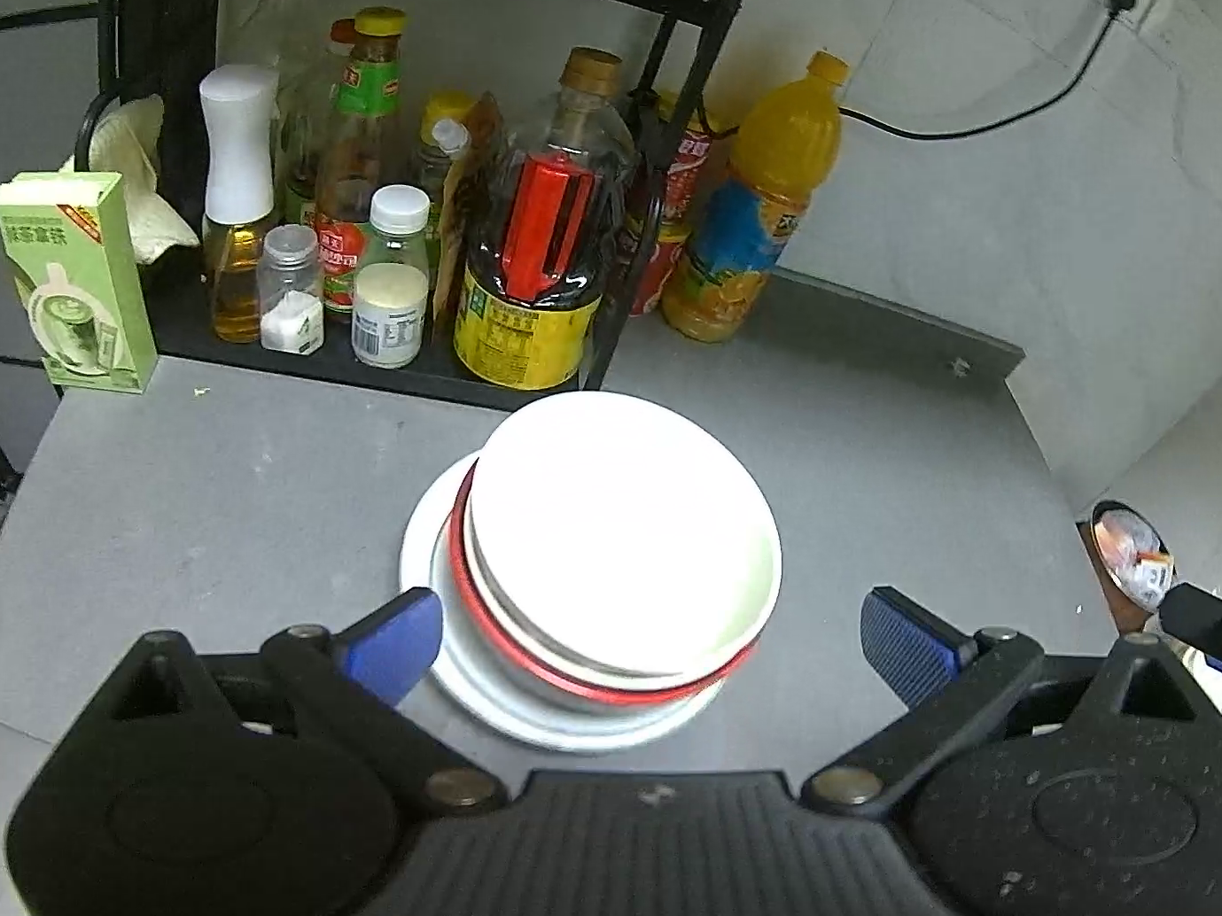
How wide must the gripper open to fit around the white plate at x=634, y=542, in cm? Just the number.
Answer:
15.0
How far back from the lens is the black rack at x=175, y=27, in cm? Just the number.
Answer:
34.4
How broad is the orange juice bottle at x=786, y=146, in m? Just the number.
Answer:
0.068
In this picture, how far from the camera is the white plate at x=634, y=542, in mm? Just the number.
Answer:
310
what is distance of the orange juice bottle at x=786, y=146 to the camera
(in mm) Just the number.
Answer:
468
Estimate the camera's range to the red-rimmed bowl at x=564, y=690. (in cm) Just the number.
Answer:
26.9
